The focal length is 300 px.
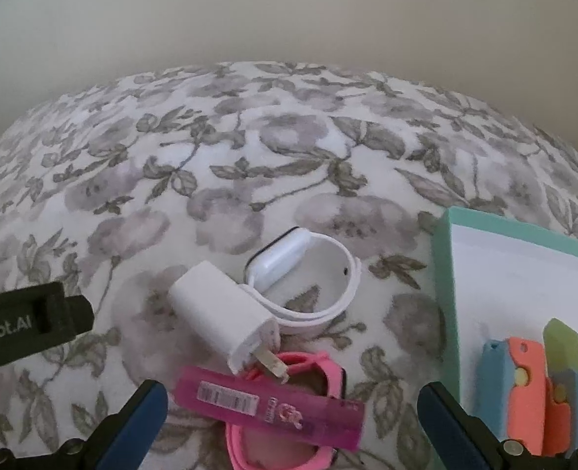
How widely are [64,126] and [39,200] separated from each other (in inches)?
7.50

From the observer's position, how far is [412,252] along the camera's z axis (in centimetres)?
17.5

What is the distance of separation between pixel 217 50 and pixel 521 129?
444mm

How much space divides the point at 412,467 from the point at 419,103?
340mm

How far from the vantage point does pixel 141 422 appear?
0.072 meters

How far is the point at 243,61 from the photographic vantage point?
412 millimetres

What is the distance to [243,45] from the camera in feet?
1.294

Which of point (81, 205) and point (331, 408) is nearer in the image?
point (331, 408)

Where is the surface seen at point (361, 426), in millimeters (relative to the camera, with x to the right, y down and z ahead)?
(27, 69, 92)

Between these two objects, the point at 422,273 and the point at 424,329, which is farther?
the point at 422,273

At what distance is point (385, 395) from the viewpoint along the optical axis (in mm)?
125

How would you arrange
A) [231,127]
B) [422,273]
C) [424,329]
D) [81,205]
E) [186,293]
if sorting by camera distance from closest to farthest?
[186,293] → [424,329] → [422,273] → [81,205] → [231,127]

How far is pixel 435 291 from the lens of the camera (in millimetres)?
159

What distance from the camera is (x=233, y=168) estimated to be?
8.99 inches

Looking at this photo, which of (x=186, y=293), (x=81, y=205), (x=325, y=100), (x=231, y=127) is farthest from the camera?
(x=325, y=100)

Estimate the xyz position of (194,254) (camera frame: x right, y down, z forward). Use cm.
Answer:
(-5.8, 1.1, 18.0)

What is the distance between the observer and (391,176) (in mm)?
218

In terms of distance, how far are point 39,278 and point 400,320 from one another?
0.258 meters

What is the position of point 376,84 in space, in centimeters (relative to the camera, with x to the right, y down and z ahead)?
(10.4, -18.9, 32.9)

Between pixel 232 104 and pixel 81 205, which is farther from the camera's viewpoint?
pixel 232 104

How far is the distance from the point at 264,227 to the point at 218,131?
0.129 metres

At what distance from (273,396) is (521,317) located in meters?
0.156

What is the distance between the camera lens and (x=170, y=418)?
0.119 m
